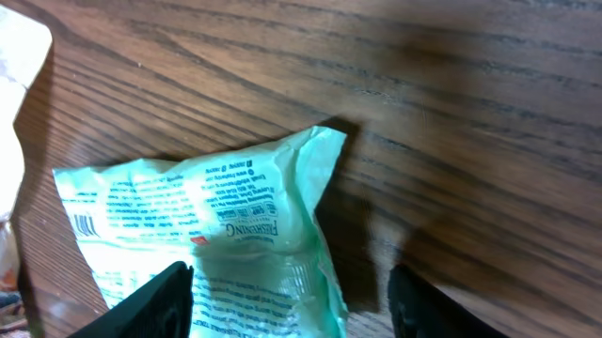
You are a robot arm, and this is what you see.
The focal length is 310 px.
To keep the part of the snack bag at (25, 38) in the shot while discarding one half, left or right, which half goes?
right
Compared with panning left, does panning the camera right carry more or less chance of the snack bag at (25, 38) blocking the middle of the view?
less
